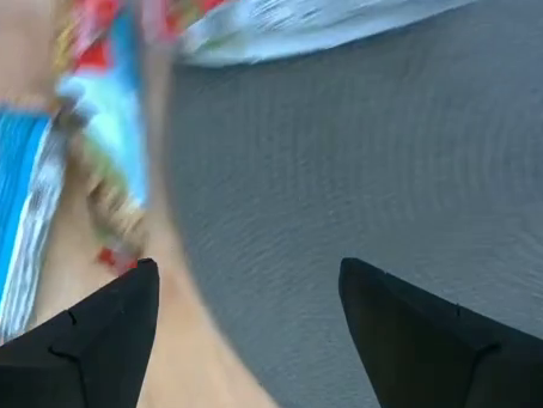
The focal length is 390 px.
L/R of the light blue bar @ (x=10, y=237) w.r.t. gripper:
Left.
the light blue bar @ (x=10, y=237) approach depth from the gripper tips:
6.0cm.
